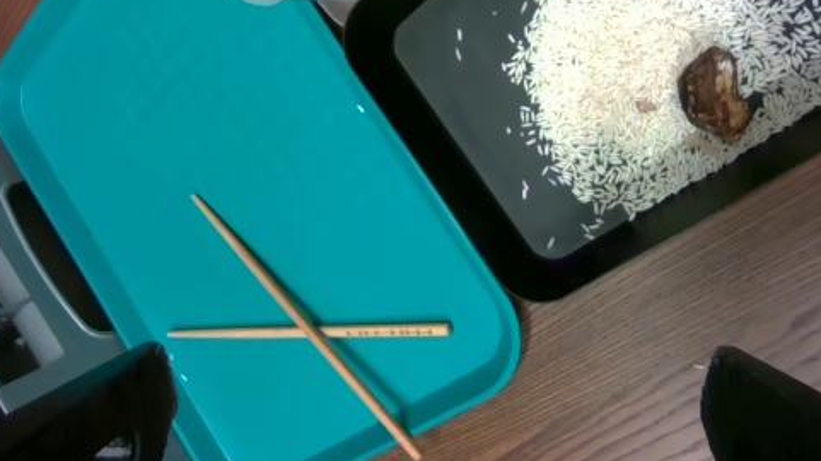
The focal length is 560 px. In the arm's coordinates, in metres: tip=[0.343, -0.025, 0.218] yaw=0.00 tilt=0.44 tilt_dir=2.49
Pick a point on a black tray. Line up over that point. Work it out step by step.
Black tray: pixel (419, 103)
Going straight down, the gripper lands at: (581, 173)
Offset right in the image ≈ -0.096 m
Offset up in the image ≈ 0.035 m
Image right, in the arm's axes = (cos(yaw), sin(yaw)) = (cos(0.00), sin(0.00)) = (1.000, 0.000)
Image up, in the arm's axes = (-sin(yaw), cos(yaw)) = (0.000, 1.000)
Move = offset right × image right + offset up × image up = -0.096 × (1.000, 0.000) + 0.035 × (0.000, 1.000) = (-0.096, 0.035) m
Target = tip + move = (0.343, -0.025) + (-0.096, 0.035) = (0.247, 0.010) m
Length of the move = √((-0.096)² + 0.035²) = 0.102 m
Lined up already (within 0.02 m)? 0.102 ≥ 0.02, so no
